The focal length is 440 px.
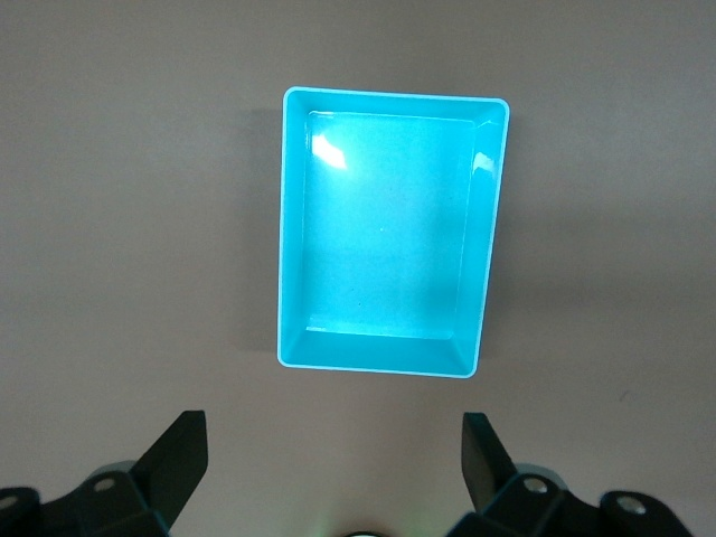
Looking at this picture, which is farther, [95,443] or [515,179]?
[95,443]

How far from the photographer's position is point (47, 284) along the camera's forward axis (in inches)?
24.11

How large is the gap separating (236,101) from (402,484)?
1.990 feet

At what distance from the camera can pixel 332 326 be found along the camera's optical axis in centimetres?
62.0

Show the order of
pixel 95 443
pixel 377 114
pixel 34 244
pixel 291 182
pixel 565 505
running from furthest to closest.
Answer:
pixel 95 443, pixel 34 244, pixel 377 114, pixel 291 182, pixel 565 505

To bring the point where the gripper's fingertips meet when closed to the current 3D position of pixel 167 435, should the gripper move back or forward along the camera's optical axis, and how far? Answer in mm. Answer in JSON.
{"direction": "back", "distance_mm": 32}

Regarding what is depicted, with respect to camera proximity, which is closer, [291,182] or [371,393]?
[291,182]

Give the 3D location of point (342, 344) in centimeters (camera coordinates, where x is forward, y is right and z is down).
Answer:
(58.9, -2.5, 9.6)

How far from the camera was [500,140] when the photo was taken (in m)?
0.476

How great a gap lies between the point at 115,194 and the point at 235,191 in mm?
164

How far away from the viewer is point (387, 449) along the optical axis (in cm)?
65.9

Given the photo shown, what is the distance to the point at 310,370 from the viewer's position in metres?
0.634

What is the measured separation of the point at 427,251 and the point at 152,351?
424 millimetres

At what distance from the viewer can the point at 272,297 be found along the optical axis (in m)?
0.612

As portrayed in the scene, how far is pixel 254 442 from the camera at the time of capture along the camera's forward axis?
660 millimetres

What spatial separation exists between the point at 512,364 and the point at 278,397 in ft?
1.143

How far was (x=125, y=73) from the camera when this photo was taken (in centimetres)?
55.3

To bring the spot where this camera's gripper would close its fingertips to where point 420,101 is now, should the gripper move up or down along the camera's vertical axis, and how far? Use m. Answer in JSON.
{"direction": "up", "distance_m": 0.251}

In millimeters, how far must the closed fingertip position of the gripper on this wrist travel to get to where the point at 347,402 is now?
497

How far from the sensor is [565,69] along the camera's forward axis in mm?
545

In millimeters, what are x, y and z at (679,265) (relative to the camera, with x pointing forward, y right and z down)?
(594, 440, -11)

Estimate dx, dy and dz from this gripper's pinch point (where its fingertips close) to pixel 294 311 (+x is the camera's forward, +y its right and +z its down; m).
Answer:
(0.407, -0.077, -0.012)

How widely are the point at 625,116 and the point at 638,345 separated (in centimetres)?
31.7

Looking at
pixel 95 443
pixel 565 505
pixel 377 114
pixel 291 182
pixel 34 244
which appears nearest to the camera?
pixel 565 505

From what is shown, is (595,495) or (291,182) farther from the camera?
(595,495)

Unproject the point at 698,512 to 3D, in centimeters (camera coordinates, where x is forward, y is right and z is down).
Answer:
(67.4, 52.6, 37.4)

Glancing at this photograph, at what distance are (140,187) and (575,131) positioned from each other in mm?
582
